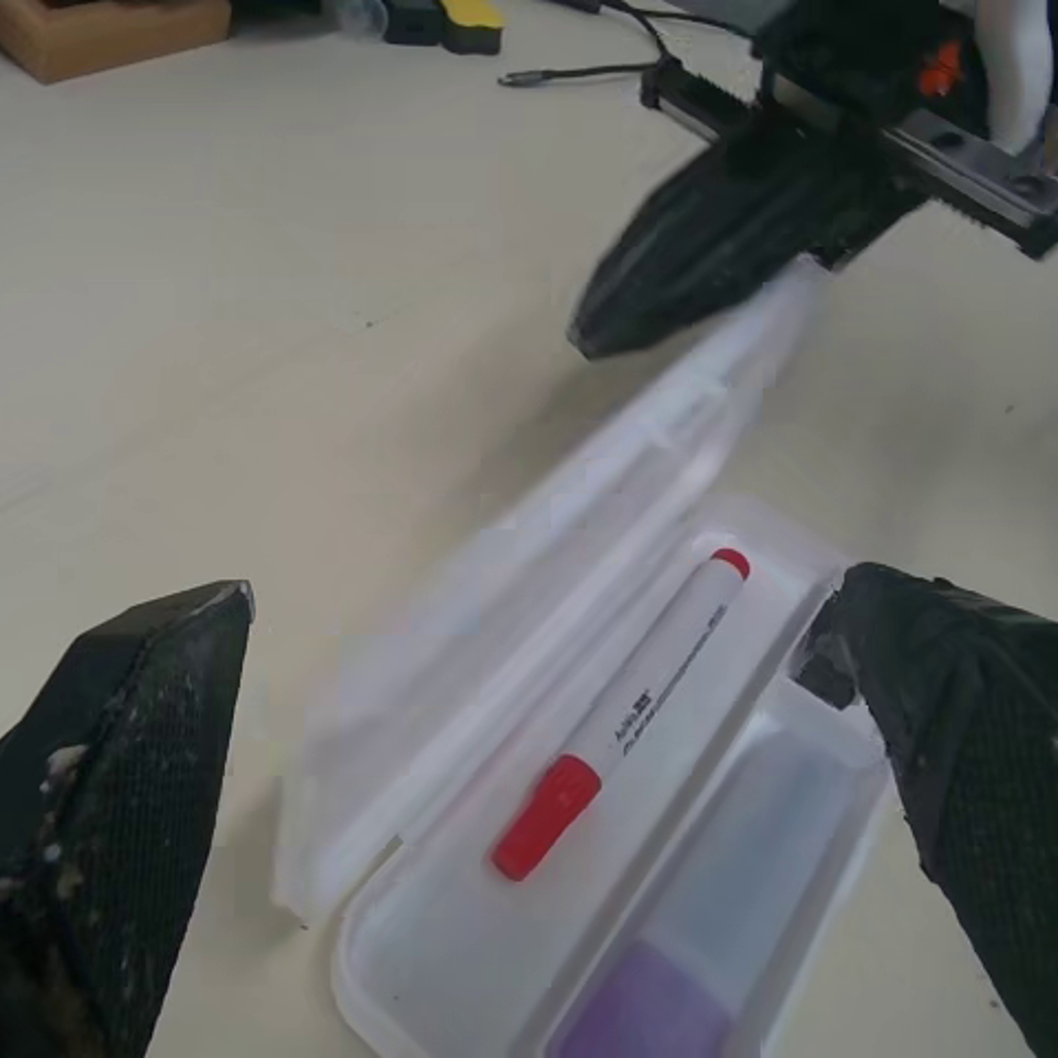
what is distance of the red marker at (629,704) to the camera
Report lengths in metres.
0.252m

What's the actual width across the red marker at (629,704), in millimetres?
16mm

